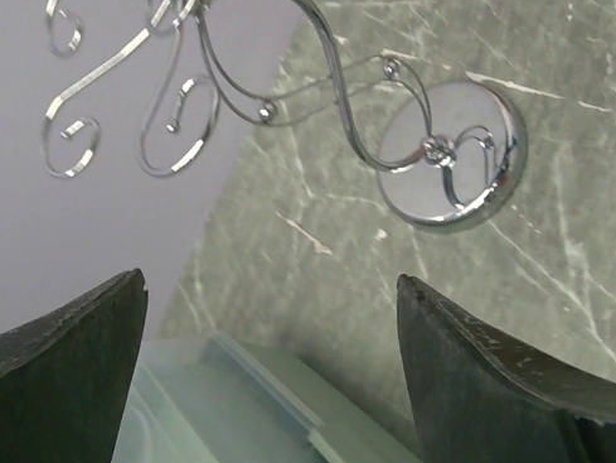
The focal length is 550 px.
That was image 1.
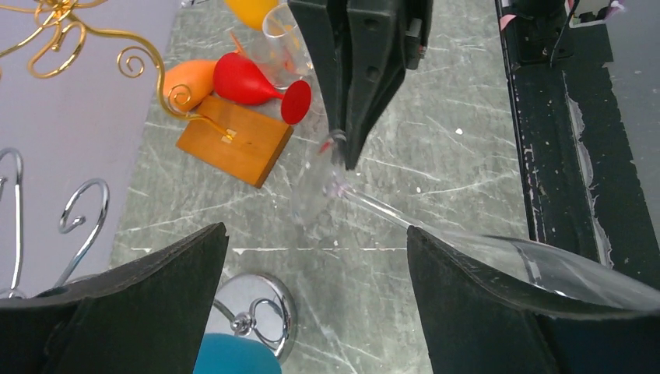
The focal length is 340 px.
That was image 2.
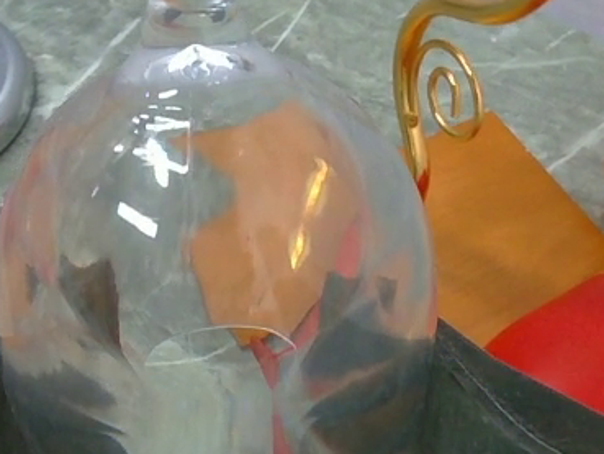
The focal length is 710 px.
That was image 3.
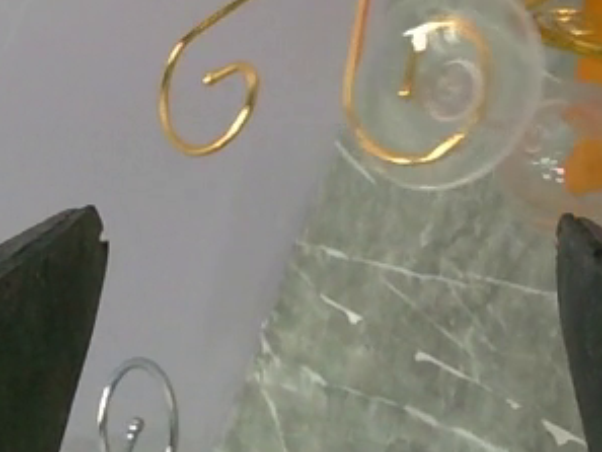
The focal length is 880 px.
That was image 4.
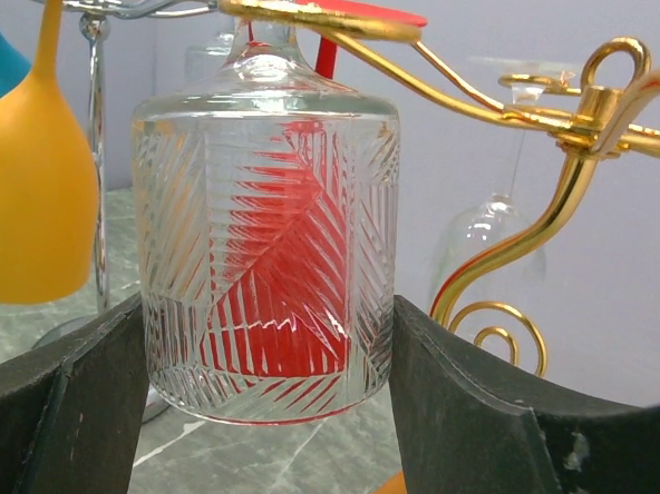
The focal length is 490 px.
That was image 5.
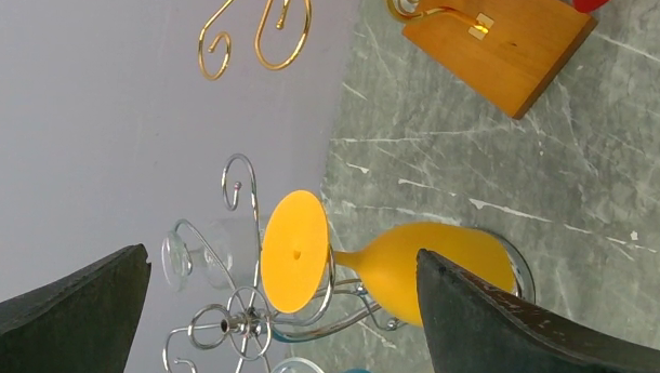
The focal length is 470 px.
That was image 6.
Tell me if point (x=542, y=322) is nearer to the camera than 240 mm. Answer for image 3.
no
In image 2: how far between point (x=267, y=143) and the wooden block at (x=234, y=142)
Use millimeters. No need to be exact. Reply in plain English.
My estimate is 68 mm.
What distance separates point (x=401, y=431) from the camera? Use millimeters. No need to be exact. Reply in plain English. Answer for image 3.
121 mm or so.
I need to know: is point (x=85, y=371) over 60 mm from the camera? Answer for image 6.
yes
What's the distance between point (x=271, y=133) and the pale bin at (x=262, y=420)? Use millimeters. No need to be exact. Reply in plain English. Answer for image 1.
387 mm or so.
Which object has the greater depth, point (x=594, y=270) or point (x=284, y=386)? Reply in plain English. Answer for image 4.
The farther one is point (x=284, y=386).
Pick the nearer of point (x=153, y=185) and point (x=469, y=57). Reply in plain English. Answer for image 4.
Point (x=469, y=57) is closer.
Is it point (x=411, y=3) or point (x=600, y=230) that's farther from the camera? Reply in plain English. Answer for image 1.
Farther: point (x=411, y=3)
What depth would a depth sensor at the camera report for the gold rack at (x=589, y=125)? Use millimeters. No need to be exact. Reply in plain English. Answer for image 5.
156 mm, roughly.
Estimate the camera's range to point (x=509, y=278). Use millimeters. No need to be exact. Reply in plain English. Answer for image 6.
Somewhere near 350 mm.
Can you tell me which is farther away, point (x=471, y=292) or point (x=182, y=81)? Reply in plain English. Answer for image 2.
Point (x=182, y=81) is further.
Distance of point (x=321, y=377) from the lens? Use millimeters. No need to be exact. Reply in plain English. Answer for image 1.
Close to 574 mm.
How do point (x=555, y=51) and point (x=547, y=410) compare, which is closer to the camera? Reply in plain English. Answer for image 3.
Point (x=547, y=410) is nearer the lens.
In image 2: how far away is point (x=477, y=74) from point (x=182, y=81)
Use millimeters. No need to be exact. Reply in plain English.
About 520 mm, straight-line.
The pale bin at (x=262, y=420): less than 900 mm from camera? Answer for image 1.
yes
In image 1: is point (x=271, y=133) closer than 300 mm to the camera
no
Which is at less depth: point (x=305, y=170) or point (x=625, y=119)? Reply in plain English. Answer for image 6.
Point (x=625, y=119) is closer.
